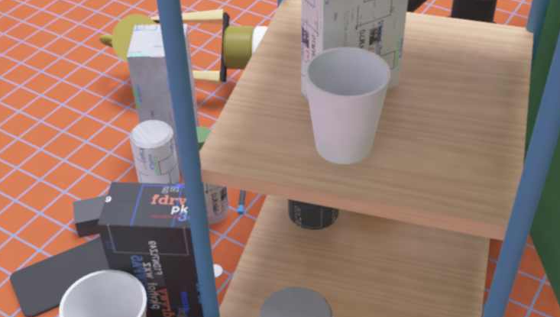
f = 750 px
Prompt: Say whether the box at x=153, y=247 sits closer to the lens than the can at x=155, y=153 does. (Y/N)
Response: Y

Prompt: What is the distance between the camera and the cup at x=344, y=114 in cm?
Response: 64 cm

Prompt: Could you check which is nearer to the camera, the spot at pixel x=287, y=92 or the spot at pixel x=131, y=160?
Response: The spot at pixel x=287, y=92

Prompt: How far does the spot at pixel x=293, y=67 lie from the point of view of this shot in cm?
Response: 81 cm

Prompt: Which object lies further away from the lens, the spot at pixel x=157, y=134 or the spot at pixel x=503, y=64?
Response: The spot at pixel x=157, y=134

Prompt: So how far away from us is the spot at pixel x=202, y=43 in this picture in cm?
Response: 131 cm

